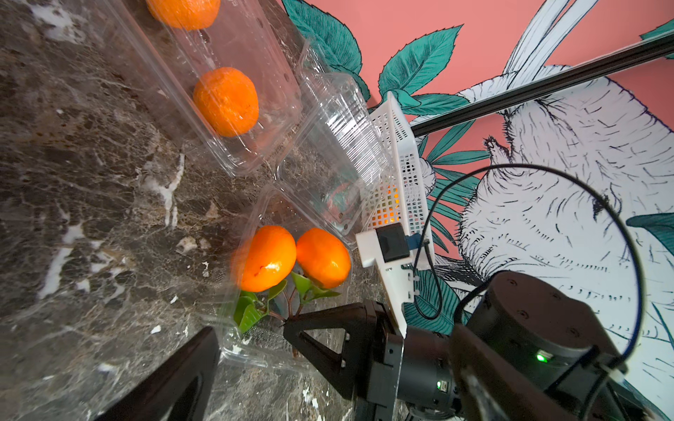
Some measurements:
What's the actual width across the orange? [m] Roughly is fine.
0.06 m

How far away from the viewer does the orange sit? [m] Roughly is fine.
0.21 m

